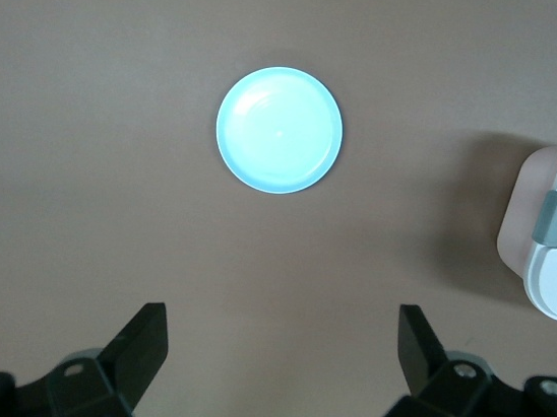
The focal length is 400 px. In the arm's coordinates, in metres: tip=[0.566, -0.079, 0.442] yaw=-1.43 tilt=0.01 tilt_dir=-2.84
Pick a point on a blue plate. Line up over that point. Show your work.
Blue plate: pixel (280, 122)
Where the gripper would land: (300, 191)
Gap right in the picture: about -0.029 m
Gap up in the picture: about 0.105 m
Picture right, in the arm's axes = (cos(yaw), sin(yaw)) = (cos(-1.43), sin(-1.43)) = (0.140, -0.990)
Picture up, in the arm's axes = (-sin(yaw), cos(yaw)) = (0.990, 0.140)
Move = gap right * picture right + gap up * picture up = -0.029 * (0.140, -0.990) + 0.105 * (0.990, 0.140) = (0.100, 0.043) m
Target = tip + move = (0.566, -0.079) + (0.100, 0.043) = (0.666, -0.036) m
Distance to move = sqrt(0.100^2 + 0.043^2) = 0.109 m
Lined up before moving (within 0.02 m)? 0.109 >= 0.02, so no
